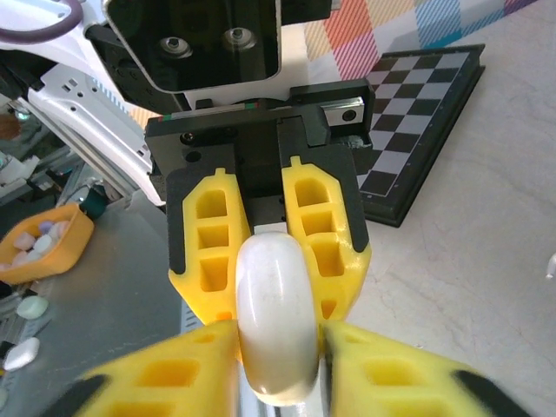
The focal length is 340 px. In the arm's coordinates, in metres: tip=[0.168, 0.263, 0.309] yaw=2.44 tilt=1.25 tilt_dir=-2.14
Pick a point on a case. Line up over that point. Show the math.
Case: pixel (274, 304)
Going straight down, the gripper lands at: (279, 338)
Offset right in the image ~ 0.005 m
Offset up in the image ~ 0.002 m
Image right, in the arm's axes = (cos(yaw), sin(yaw)) = (cos(2.44), sin(2.44)) = (-0.764, 0.645)
Image up, in the arm's axes = (-sin(yaw), cos(yaw)) = (-0.645, -0.764)
Move = offset right * image right + offset up * image up = 0.005 * (-0.764, 0.645) + 0.002 * (-0.645, -0.764) = (-0.005, 0.002) m
Goal = tip + move = (0.168, 0.263) + (-0.005, 0.002) = (0.163, 0.265) m
Distance to move = sqrt((-0.005)**2 + 0.002**2) = 0.005 m
Lined up before moving (within 0.02 m)? 0.005 < 0.02, so yes
